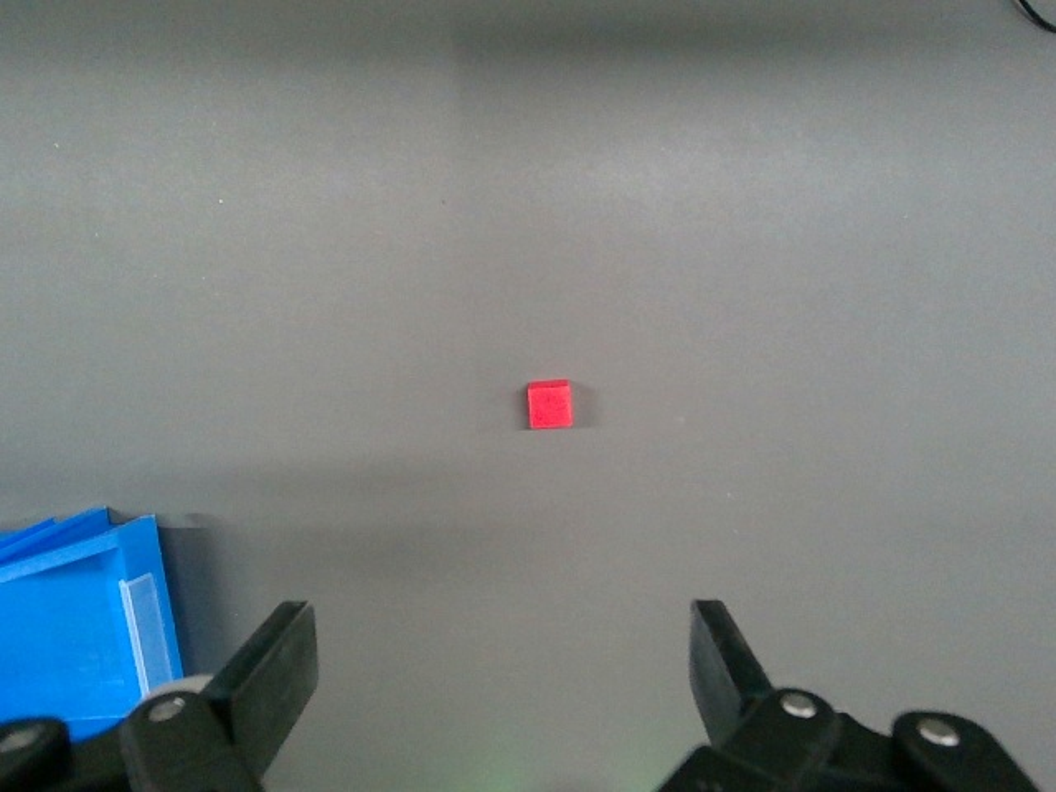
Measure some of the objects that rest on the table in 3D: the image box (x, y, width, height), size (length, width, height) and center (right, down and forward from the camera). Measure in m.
red cube: [528, 380, 45, 49]; [0.040, 0.037, 0.031]; [0.020, 0.005, 0.575] m

